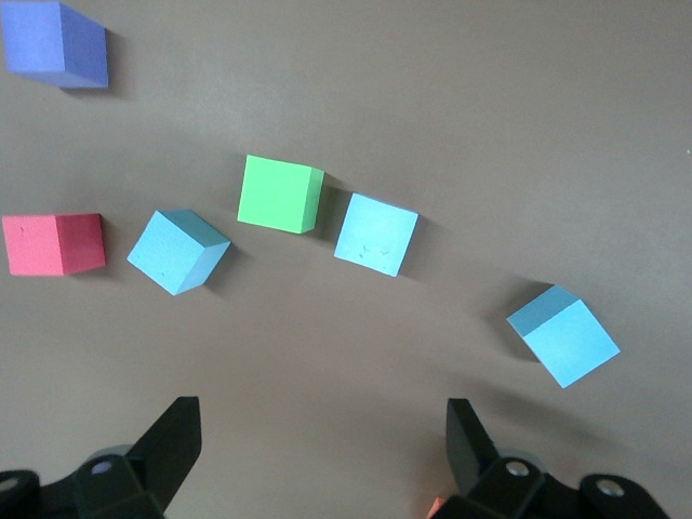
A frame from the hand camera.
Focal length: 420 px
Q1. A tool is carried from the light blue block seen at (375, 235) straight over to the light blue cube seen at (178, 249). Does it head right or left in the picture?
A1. left

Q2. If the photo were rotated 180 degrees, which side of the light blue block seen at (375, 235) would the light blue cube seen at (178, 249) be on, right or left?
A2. right

